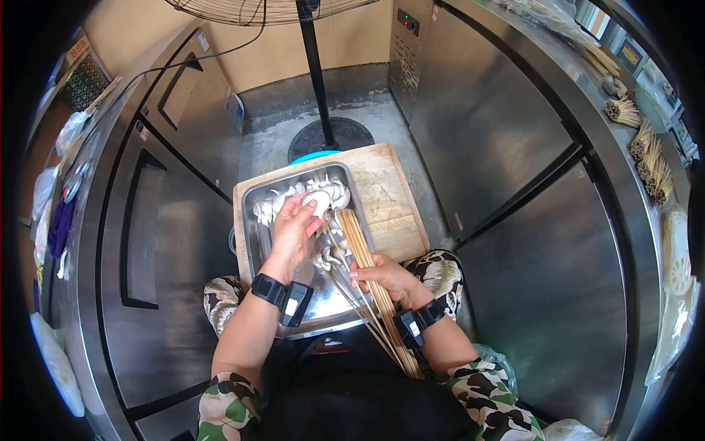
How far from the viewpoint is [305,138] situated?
104.9 cm

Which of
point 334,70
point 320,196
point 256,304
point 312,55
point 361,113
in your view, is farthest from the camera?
point 361,113

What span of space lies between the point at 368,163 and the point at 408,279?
366 mm

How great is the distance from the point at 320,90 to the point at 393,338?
778mm

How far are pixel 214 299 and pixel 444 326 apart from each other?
0.459m

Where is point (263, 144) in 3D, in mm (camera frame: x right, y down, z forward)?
(-531, -439, 1091)

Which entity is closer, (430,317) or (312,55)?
(430,317)

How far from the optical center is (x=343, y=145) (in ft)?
3.373

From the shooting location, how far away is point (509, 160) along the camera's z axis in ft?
1.322

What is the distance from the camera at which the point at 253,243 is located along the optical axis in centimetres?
51.6

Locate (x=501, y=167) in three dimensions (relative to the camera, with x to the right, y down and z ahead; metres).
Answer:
(0.322, -0.134, 0.438)

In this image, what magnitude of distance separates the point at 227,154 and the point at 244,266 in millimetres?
479

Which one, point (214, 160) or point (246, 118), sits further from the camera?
point (246, 118)

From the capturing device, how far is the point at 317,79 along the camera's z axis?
0.637m

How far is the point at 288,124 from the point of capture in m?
1.132

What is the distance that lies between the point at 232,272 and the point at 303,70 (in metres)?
0.965

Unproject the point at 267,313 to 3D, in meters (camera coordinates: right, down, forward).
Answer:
(-0.138, 0.129, 0.294)

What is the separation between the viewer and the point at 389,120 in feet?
3.829

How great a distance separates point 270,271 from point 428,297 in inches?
10.37

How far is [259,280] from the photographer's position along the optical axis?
0.310m

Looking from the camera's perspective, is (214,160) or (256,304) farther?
(214,160)

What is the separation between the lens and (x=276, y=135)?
1.105 m

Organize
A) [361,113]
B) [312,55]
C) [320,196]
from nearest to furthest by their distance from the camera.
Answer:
1. [320,196]
2. [312,55]
3. [361,113]
